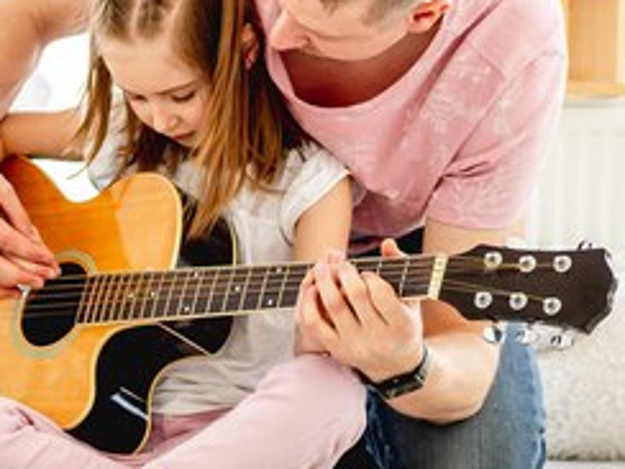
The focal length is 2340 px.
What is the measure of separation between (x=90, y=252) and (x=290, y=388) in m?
0.26

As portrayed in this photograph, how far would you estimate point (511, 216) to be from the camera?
2224 mm

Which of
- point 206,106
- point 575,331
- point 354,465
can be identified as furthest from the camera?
point 354,465

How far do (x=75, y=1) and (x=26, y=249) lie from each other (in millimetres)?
281

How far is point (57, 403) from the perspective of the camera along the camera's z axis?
226cm

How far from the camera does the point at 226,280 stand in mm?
2157

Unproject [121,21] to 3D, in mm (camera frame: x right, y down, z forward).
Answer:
(-176, -196, 2153)

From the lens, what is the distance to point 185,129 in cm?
220

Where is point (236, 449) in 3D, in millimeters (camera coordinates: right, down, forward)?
(-69, 198, 2158)

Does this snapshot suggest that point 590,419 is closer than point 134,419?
No

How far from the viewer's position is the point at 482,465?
236 centimetres

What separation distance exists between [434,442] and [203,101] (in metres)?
0.44

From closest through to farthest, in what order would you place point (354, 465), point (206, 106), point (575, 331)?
point (575, 331), point (206, 106), point (354, 465)

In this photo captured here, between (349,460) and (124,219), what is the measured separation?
18.7 inches

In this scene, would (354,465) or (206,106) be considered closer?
(206,106)

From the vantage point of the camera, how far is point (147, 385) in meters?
2.29

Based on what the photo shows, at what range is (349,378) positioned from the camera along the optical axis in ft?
7.21

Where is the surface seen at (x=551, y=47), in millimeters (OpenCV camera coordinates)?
(224, -175, 2213)

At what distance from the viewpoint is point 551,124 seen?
7.37 ft

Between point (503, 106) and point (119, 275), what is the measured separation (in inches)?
15.7

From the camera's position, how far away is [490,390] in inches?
93.9

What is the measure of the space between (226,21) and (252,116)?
104 millimetres
